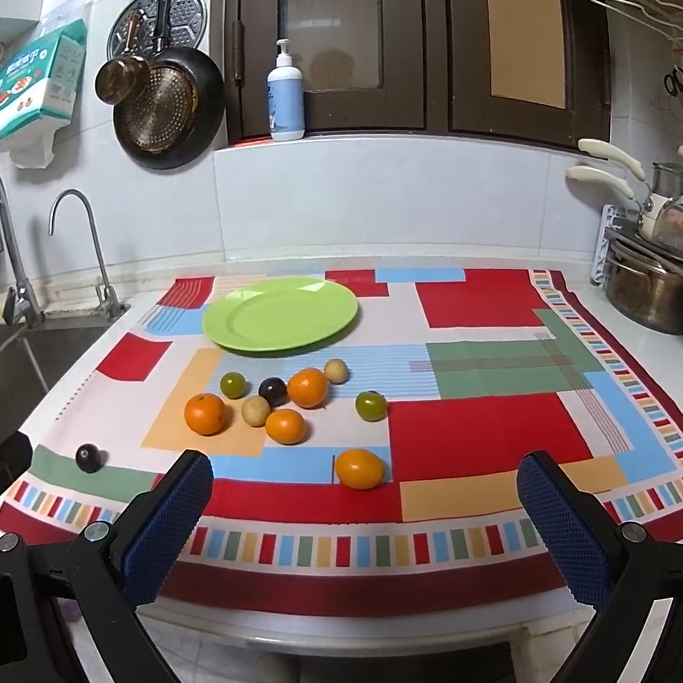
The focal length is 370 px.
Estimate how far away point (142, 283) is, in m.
0.64
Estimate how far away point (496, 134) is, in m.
0.58
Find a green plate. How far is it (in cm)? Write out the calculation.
Position in the image: (291, 312)
Edge pixels: (202, 325), (357, 303)
Size in the image = sqrt((357 - 202)^2 + (325 - 303)^2) = 157 px
Actual size: about 21.9 cm
Depth = focal length * actual size / size in the image = 370 * 21.9 / 157 = 51.6 cm
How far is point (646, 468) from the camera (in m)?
0.26
